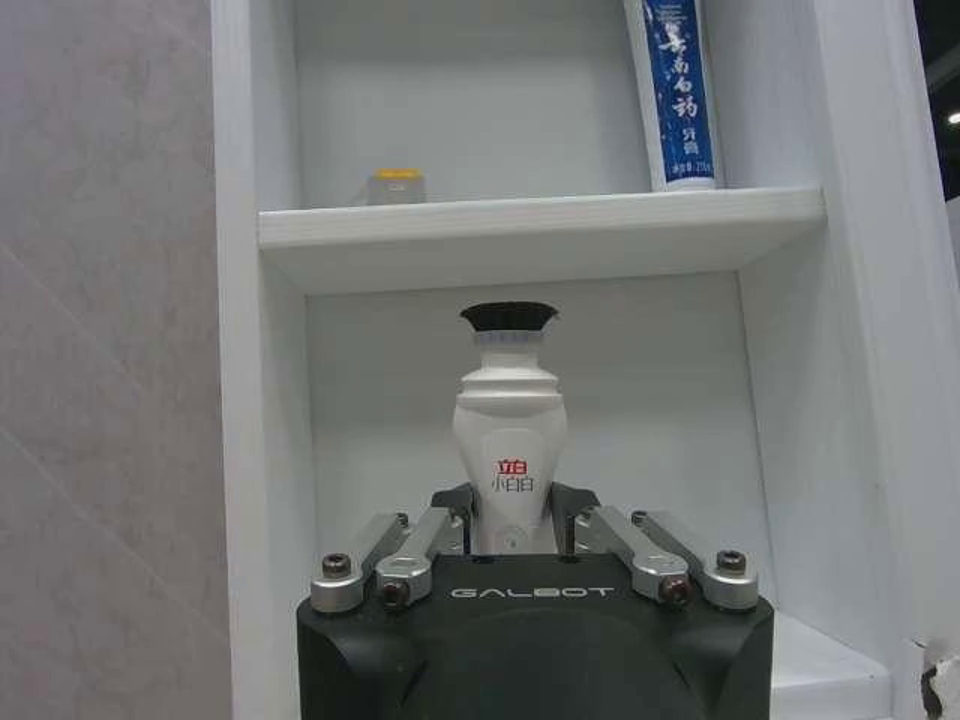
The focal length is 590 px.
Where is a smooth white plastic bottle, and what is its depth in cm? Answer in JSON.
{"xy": [510, 452], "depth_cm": 20.9}
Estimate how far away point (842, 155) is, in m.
0.26
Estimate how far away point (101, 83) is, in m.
0.36
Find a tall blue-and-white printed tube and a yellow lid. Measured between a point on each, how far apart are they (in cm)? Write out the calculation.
Tall blue-and-white printed tube: pixel (675, 90), depth: about 32.4 cm
Yellow lid: pixel (398, 173), depth: about 32.6 cm
Difference across the image: about 15.9 cm
Depth difference = 32.6 - 32.4 = 0.2 cm
Distance = sqrt(difference across the image^2 + depth difference^2) = sqrt(15.9^2 + 0.2^2) = 15.9 cm
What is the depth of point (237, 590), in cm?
24.0
